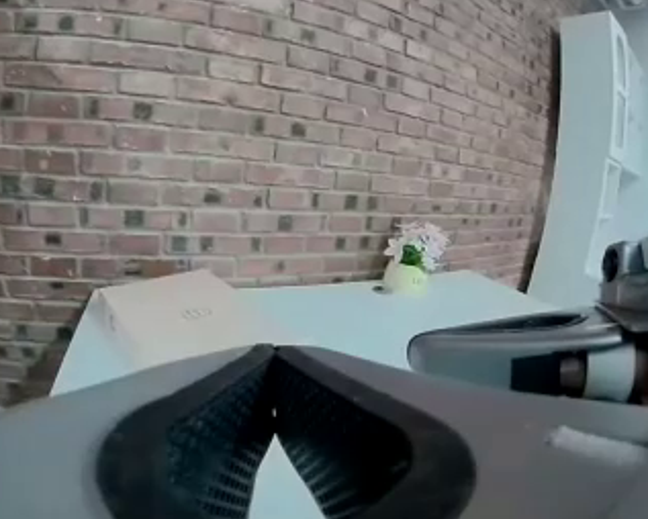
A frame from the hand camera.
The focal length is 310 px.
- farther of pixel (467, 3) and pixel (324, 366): Pixel (467, 3).
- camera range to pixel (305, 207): 77 cm.
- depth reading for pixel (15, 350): 52 cm.
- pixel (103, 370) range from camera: 38 cm.
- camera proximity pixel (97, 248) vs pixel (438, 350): Pixel (438, 350).
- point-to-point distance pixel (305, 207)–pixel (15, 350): 81 cm.
